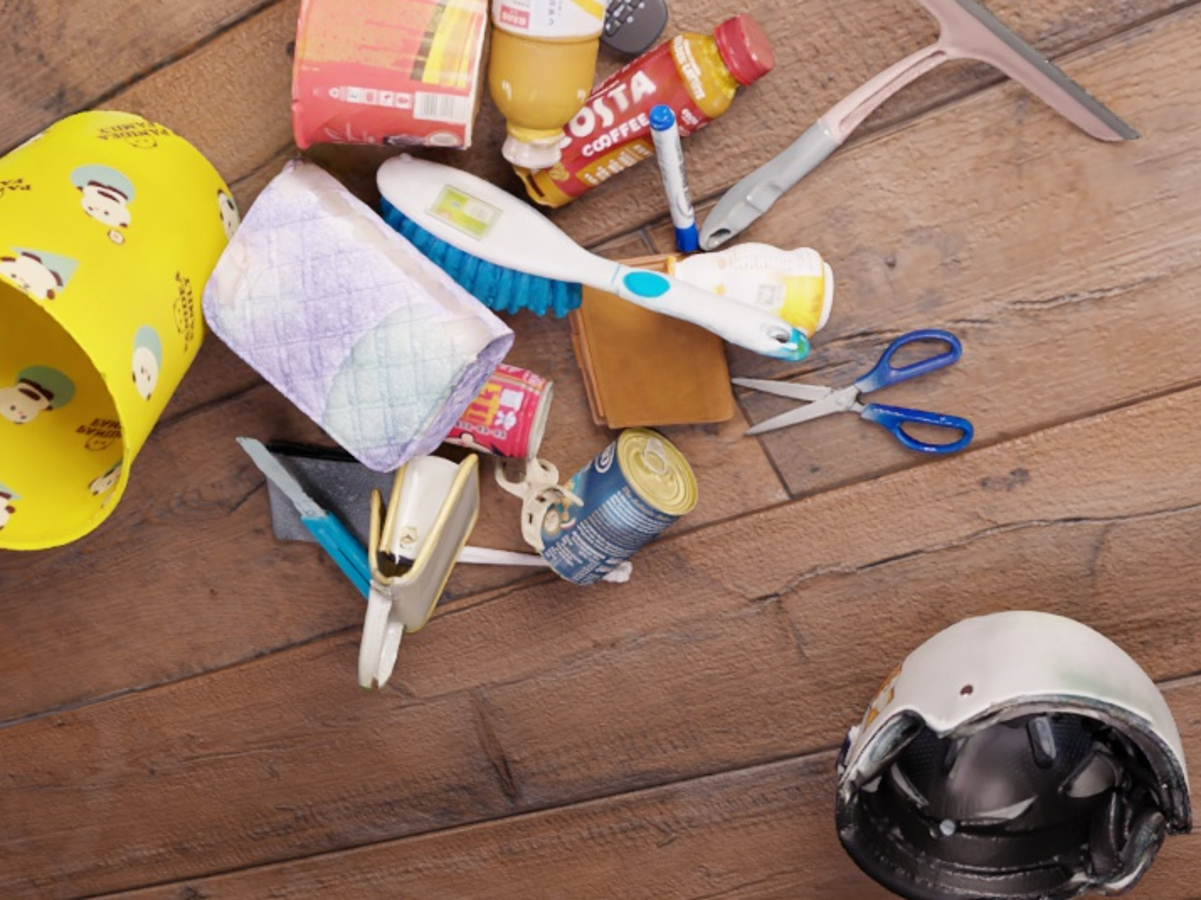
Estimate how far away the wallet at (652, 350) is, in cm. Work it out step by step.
Endpoints: (575, 356), (727, 357)
Physical span ≈ 10.7 cm
Span in pixels = √((727 − 575)² + (357 − 356)²) = 152 px
Focal length ≈ 1540 px
Distance = focal length × physical span ÷ span in pixels = 1540 × 10.7 ÷ 152 = 108.4 cm
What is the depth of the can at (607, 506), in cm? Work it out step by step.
Endpoints: (548, 563), (680, 452)
Physical span ≈ 13.0 cm
Span in pixels = √((680 − 548)² + (563 − 452)²) = 172 px
Distance = focal length × physical span ÷ span in pixels = 1540 × 13.0 ÷ 172 = 116.4 cm
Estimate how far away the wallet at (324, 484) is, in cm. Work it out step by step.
Endpoints: (267, 491), (391, 491)
Physical span ≈ 10.2 cm
Span in pixels = 391 − 267 = 124 px
Distance = focal length × physical span ÷ span in pixels = 1540 × 10.2 ÷ 124 = 126.7 cm
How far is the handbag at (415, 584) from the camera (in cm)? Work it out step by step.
Endpoints: (410, 461), (385, 683)
Physical span ≈ 16.8 cm
Span in pixels = √((410 − 385)² + (683 − 461)²) = 223 px
Distance = focal length × physical span ÷ span in pixels = 1540 × 16.8 ÷ 223 = 116.0 cm
